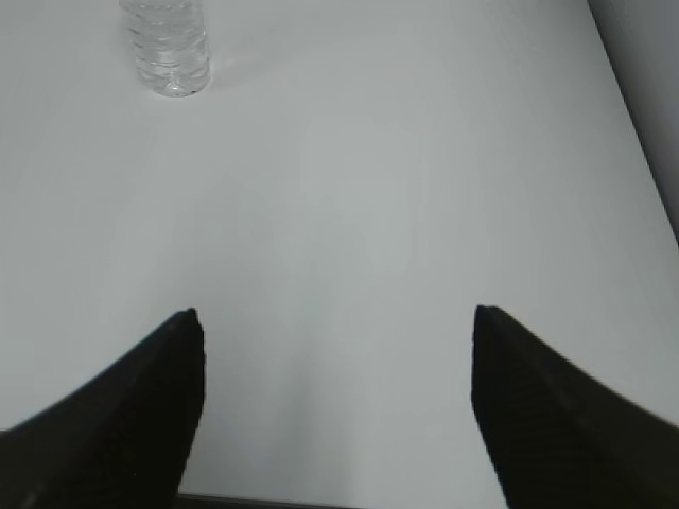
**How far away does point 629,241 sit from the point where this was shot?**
~16 in.

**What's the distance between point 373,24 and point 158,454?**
~19 in.

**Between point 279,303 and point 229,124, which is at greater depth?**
Point 229,124.

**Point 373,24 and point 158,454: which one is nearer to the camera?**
Point 158,454.

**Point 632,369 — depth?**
~14 in.

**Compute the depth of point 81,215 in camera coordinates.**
~13 in.

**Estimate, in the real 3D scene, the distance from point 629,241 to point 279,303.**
~11 in.

